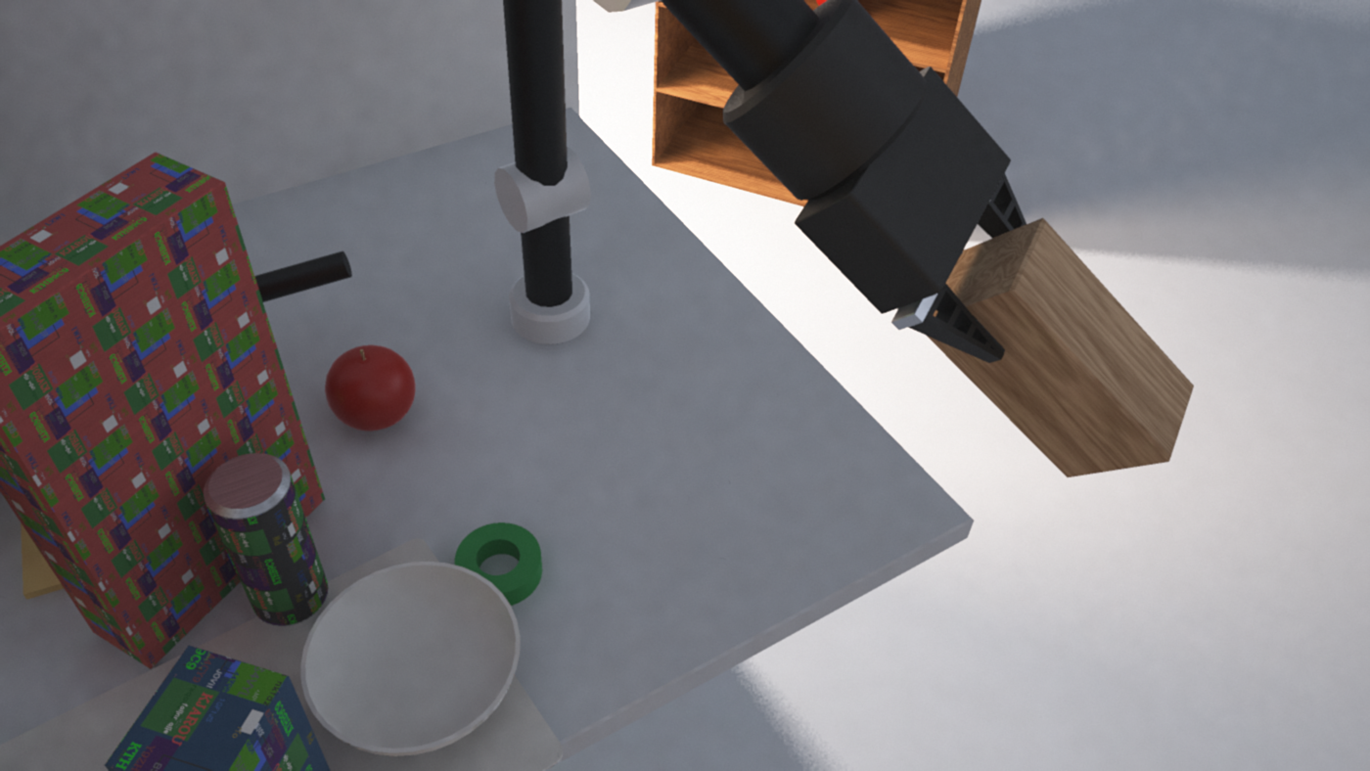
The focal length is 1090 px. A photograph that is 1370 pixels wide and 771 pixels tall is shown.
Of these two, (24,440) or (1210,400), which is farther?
(1210,400)

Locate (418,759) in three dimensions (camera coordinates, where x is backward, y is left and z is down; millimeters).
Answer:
(-708, 174, 244)

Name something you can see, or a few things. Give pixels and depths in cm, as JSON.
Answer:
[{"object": "bowl", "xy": [410, 657], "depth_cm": 75.4}, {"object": "block", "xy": [1067, 356], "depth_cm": 47.1}]

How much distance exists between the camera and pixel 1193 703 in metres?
1.50

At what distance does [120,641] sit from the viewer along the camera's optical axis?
2.414 feet

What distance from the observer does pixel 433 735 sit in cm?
71.1

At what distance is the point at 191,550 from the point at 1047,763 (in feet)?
3.73

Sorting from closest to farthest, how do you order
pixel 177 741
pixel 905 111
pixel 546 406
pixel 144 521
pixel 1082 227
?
pixel 905 111 → pixel 177 741 → pixel 144 521 → pixel 546 406 → pixel 1082 227

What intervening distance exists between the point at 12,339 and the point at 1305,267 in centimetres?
228.8

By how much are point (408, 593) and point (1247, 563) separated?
1396mm

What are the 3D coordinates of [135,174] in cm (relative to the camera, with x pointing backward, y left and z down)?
(-63.5, 32.1, -12.3)

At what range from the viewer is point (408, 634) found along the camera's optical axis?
0.77 metres

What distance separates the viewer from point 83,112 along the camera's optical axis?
971 millimetres

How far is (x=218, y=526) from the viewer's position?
0.69m

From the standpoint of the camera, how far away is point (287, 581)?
2.410 feet

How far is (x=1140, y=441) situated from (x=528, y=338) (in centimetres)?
60.3

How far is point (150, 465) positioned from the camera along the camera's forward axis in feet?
2.20

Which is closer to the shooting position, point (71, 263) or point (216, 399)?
point (71, 263)
